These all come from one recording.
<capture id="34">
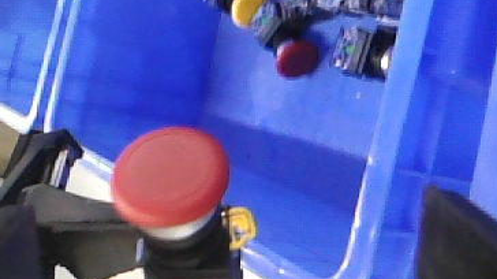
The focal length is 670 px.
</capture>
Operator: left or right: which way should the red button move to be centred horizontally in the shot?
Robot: right
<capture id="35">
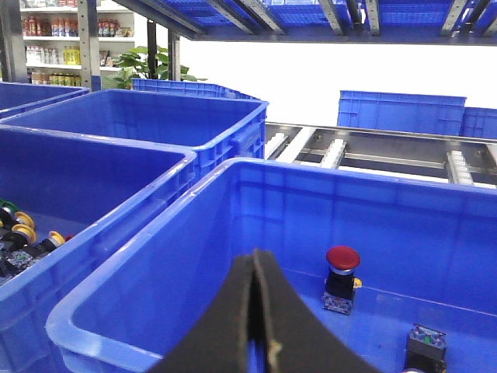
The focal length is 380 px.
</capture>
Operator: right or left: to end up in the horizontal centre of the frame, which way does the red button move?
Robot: left
